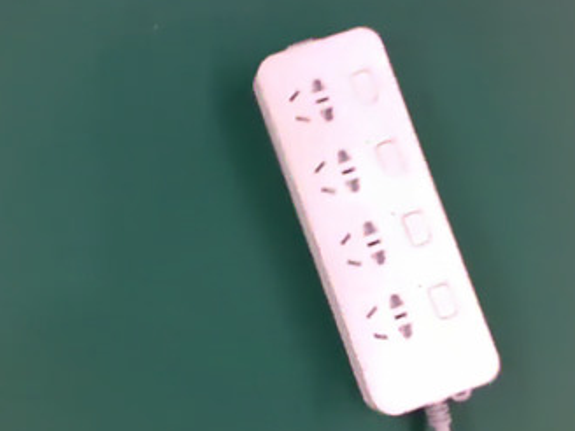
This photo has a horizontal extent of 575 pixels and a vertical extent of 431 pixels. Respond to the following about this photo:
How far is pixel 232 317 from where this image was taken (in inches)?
17.58

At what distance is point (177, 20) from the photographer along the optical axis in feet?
1.53

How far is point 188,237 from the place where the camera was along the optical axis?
0.45 meters

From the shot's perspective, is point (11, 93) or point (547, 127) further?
point (547, 127)

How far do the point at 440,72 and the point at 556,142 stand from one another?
0.264 feet

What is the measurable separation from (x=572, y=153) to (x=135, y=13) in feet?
0.89

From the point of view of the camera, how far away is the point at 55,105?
45.0 centimetres

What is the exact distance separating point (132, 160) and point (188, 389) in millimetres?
134

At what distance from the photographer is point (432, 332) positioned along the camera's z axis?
43.2 centimetres

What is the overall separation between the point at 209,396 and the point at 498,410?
16.6 centimetres

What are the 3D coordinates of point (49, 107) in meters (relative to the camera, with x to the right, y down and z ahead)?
(-0.136, -0.062, 0.449)

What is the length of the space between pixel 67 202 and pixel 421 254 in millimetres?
200

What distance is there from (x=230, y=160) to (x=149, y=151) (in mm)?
47

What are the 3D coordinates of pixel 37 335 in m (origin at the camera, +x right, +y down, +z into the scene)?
(-0.139, 0.067, 0.432)

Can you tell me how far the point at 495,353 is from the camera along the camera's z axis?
1.429 ft

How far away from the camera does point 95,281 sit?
43.9 centimetres

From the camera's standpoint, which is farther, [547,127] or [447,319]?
[547,127]

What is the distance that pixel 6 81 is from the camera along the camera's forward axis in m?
0.45

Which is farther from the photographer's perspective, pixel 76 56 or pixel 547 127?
pixel 547 127

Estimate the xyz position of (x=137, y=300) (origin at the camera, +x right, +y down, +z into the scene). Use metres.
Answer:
(-0.085, 0.048, 0.441)

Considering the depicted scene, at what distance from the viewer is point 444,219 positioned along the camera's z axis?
0.44 meters
